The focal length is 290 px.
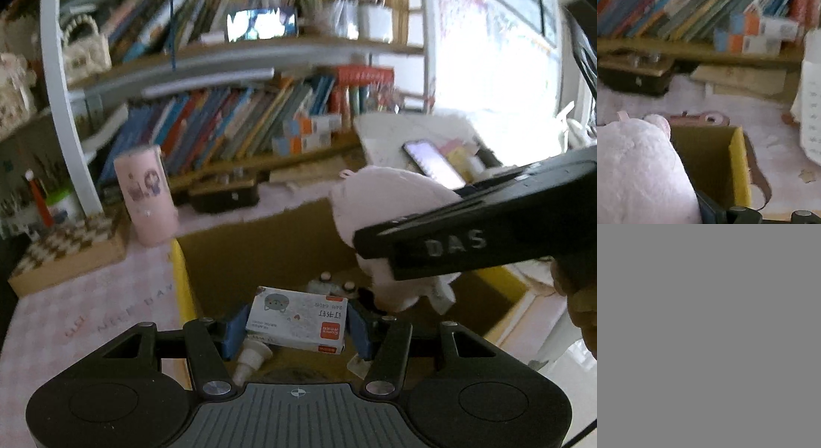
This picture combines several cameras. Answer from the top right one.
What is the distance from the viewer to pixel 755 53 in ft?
2.107

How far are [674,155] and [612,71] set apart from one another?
1.405 ft

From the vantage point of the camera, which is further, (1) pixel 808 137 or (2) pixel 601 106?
(2) pixel 601 106

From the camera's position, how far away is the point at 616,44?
24.76 inches

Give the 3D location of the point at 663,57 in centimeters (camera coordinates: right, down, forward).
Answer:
(-8.3, -10.2, 55.1)

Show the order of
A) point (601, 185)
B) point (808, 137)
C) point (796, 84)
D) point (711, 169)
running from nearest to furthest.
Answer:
point (601, 185), point (711, 169), point (808, 137), point (796, 84)

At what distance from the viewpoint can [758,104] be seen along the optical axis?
542mm

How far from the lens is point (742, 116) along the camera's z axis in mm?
509

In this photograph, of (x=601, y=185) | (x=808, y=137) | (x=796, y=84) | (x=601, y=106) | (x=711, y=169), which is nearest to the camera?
(x=601, y=185)

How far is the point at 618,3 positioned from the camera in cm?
61.4

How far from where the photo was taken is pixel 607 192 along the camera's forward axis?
0.333 ft

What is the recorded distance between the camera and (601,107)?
1.599ft

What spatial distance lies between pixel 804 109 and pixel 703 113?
0.556 feet

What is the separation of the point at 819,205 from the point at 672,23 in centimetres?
48.6

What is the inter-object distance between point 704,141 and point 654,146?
16.2 cm

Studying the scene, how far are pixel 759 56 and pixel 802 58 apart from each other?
0.332 feet

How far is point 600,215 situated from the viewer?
96 millimetres

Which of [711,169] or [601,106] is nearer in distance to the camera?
[711,169]

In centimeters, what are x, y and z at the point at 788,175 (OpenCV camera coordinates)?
(11.3, 8.5, 40.5)

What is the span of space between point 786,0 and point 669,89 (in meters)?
0.344

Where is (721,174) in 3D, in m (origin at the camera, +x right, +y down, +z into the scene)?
(0.014, 0.063, 0.303)

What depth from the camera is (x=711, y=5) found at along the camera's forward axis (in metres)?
0.632

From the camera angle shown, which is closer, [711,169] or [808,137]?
[711,169]
